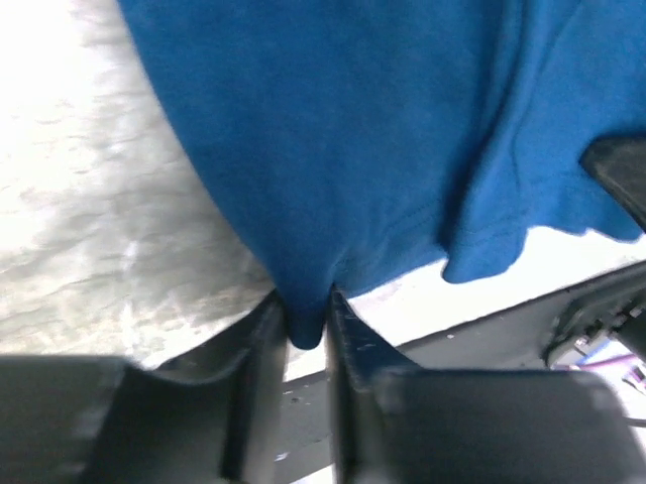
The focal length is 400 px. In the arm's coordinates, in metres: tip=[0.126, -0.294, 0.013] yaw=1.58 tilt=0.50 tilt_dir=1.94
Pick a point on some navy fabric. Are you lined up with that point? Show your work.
Navy fabric: pixel (373, 140)
Going straight down, the gripper lands at: (305, 291)
Error right in the image ≈ 0.025 m
Error up in the image ≈ 0.056 m
Image right, in the arm's axes = (cos(yaw), sin(yaw)) = (cos(1.58), sin(1.58)) = (-0.009, 1.000)
Image up, in the arm's axes = (-sin(yaw), cos(yaw)) = (-1.000, -0.009)
Move = error right * image right + error up * image up = 0.025 * (-0.009, 1.000) + 0.056 * (-1.000, -0.009) = (-0.056, 0.024) m
Goal = tip + move = (0.126, -0.294) + (-0.056, 0.024) = (0.070, -0.270) m
Length of the move = sqrt((-0.056)^2 + 0.024^2) = 0.061 m
Lined up (within 0.02 m)? 0.061 >= 0.02, so no
